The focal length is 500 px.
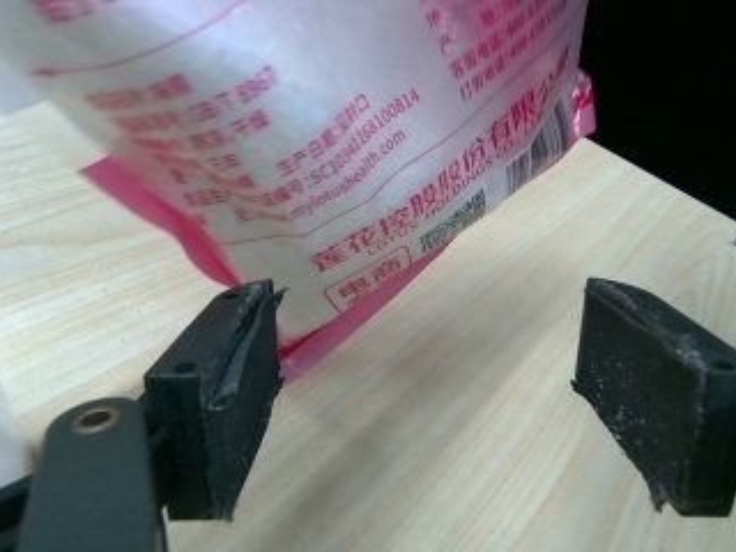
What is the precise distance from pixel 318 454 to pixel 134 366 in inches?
2.41

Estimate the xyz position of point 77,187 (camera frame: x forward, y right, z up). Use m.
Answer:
(0.205, -0.117, 0.036)

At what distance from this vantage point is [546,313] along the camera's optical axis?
219 mm

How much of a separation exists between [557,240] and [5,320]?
24.0cm

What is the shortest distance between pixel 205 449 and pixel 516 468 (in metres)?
0.121

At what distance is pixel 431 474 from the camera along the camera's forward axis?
149mm

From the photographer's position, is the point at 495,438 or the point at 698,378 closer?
the point at 698,378

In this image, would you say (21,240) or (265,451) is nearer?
(265,451)

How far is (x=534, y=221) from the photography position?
10.72 inches

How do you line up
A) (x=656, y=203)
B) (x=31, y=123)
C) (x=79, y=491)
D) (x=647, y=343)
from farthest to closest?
(x=656, y=203), (x=31, y=123), (x=647, y=343), (x=79, y=491)

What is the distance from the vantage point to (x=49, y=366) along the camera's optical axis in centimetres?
14.6

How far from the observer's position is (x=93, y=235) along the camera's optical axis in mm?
188

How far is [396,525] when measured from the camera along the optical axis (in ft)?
0.447

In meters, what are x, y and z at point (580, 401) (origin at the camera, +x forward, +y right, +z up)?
(0.186, 0.081, -0.048)

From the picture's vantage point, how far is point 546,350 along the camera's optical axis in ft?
0.663

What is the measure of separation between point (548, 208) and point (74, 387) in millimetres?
246

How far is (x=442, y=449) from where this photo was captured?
157 mm

